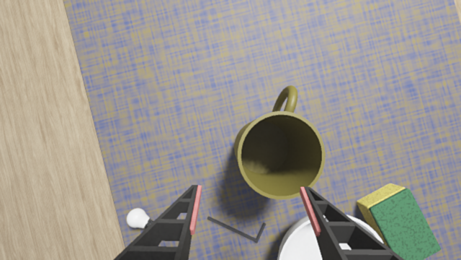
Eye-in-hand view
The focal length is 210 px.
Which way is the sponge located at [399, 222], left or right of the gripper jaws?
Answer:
right
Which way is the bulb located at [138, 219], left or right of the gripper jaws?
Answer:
left
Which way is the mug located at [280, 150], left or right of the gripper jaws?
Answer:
right
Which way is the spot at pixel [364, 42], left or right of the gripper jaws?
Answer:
right
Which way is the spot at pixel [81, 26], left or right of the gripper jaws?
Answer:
left
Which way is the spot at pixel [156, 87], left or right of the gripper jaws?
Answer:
left
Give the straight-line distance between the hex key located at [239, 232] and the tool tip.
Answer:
7.8 inches
